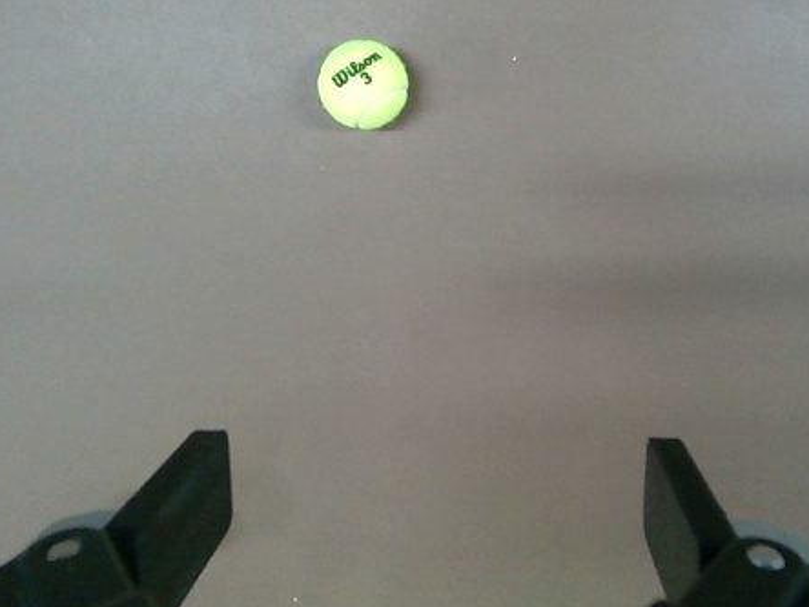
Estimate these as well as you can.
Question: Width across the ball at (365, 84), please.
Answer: 69 mm

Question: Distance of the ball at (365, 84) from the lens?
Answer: 524 mm

